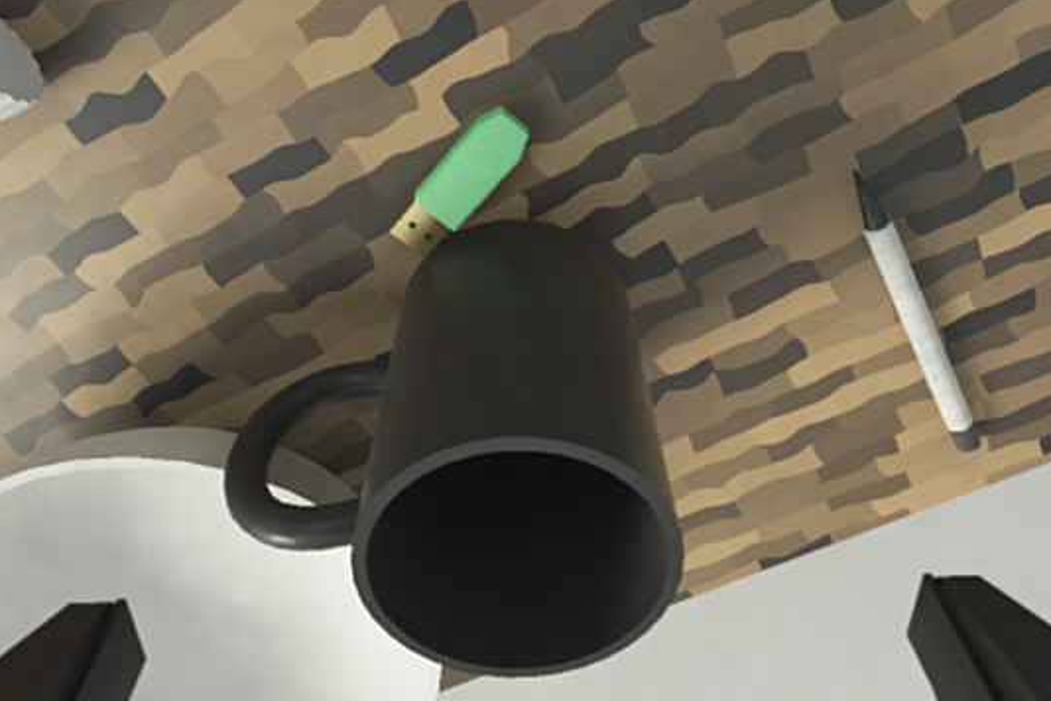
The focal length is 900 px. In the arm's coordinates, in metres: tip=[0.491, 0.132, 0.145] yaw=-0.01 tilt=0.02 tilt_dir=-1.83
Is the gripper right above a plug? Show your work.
Plug: pixel (461, 180)
Going straight down, the gripper lands at: (518, 159)
Gap right in the image: about -0.015 m
Gap up in the image: about -0.002 m
Image right, in the arm's axes = (cos(yaw), sin(yaw)) = (cos(-0.01), sin(-0.01)) = (1.000, -0.010)
Image up, in the arm's axes = (-sin(yaw), cos(yaw)) = (0.010, 1.000)
Move = gap right * image right + gap up * image up = -0.015 * (1.000, -0.010) + (-0.002) * (0.010, 1.000) = (-0.015, -0.002) m
New position = tip + move = (0.491, 0.132) + (-0.015, -0.002) = (0.476, 0.130) m
Distance to move = sqrt((-0.015)^2 + (-0.002)^2) = 0.015 m
Lined up (within 0.02 m)? 0.015 < 0.02, so yes
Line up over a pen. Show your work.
Pen: pixel (916, 319)
Going straight down, the gripper lands at: (518, 159)
Gap right in the image: about 0.111 m
Gap up in the image: about -0.047 m
Image right, in the arm's axes = (cos(yaw), sin(yaw)) = (cos(-0.01), sin(-0.01)) = (1.000, -0.010)
Image up, in the arm's axes = (-sin(yaw), cos(yaw)) = (0.010, 1.000)
Move = gap right * image right + gap up * image up = 0.111 * (1.000, -0.010) + (-0.047) * (0.010, 1.000) = (0.111, -0.048) m
New position = tip + move = (0.491, 0.132) + (0.111, -0.048) = (0.602, 0.084) m
Distance to move = sqrt(0.111^2 + (-0.048)^2) = 0.121 m
Lined up before the move (within 0.02 m)? 0.121 >= 0.02, so no
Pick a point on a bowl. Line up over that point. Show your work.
Bowl: pixel (168, 570)
Going straight down, the gripper lands at: (518, 159)
Gap right in the image: about -0.122 m
Gap up in the image: about -0.141 m
Image right, in the arm's axes = (cos(yaw), sin(yaw)) = (cos(-0.01), sin(-0.01)) = (1.000, -0.010)
Image up, in the arm's axes = (-sin(yaw), cos(yaw)) = (0.010, 1.000)
Move = gap right * image right + gap up * image up = -0.122 * (1.000, -0.010) + (-0.141) * (0.010, 1.000) = (-0.123, -0.140) m
New position = tip + move = (0.491, 0.132) + (-0.123, -0.140) = (0.368, -0.008) m
Distance to move = sqrt((-0.123)^2 + (-0.140)^2) = 0.186 m
Lined up before the move (within 0.02 m)? 0.186 >= 0.02, so no
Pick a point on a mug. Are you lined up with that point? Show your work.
Mug: pixel (496, 522)
Going straight down, the gripper lands at: (518, 159)
Gap right in the image: about -0.008 m
Gap up in the image: about -0.080 m
Image right, in the arm's axes = (cos(yaw), sin(yaw)) = (cos(-0.01), sin(-0.01)) = (1.000, -0.010)
Image up, in the arm's axes = (-sin(yaw), cos(yaw)) = (0.010, 1.000)
Move = gap right * image right + gap up * image up = -0.008 * (1.000, -0.010) + (-0.080) * (0.010, 1.000) = (-0.009, -0.080) m
New position = tip + move = (0.491, 0.132) + (-0.009, -0.080) = (0.482, 0.052) m
Distance to move = sqrt((-0.009)^2 + (-0.080)^2) = 0.081 m
Lined up (within 0.02 m)? 0.081 >= 0.02, so no
